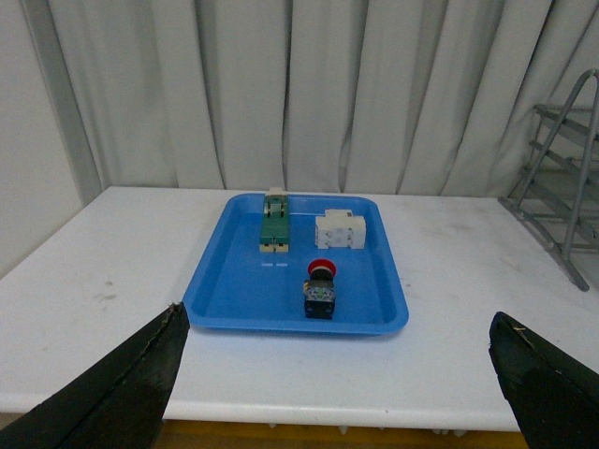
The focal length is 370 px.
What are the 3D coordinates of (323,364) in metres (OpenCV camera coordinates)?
(0.026, 0.144, 0.401)

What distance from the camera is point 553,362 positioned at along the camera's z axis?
0.257 feet

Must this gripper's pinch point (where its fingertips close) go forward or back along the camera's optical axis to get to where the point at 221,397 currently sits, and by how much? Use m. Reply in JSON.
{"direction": "forward", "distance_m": 0.262}

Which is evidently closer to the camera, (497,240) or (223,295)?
(223,295)

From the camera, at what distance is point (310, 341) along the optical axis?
1.406 ft

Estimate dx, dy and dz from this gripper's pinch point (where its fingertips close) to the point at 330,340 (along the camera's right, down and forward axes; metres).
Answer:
(0.028, 0.106, 0.330)

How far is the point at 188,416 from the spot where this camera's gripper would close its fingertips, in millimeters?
311

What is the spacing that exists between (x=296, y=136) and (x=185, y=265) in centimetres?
29.5

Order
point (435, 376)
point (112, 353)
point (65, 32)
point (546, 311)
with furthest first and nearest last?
point (65, 32)
point (546, 311)
point (435, 376)
point (112, 353)

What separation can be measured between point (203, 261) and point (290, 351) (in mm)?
172

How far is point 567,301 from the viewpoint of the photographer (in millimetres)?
490

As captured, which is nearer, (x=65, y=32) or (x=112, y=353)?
(x=112, y=353)

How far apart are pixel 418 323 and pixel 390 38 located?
1.379 feet

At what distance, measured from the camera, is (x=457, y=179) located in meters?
0.715

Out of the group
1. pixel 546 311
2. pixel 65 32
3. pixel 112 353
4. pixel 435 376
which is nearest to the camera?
pixel 112 353

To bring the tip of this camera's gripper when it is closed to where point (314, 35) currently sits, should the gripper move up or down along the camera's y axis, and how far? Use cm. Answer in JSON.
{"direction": "up", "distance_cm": 32.0}

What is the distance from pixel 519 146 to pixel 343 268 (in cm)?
41.2

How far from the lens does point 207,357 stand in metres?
0.406

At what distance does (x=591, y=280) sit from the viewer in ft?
1.737

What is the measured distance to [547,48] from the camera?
57.8 cm

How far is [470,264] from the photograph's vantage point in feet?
1.844

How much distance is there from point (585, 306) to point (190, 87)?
2.181ft

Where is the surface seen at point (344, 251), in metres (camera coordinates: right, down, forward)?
(0.072, 0.033, 0.586)

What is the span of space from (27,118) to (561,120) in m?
0.828

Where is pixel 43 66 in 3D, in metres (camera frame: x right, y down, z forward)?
(-0.408, -0.260, 0.590)

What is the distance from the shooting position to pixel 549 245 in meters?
0.598

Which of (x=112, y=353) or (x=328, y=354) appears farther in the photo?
(x=328, y=354)
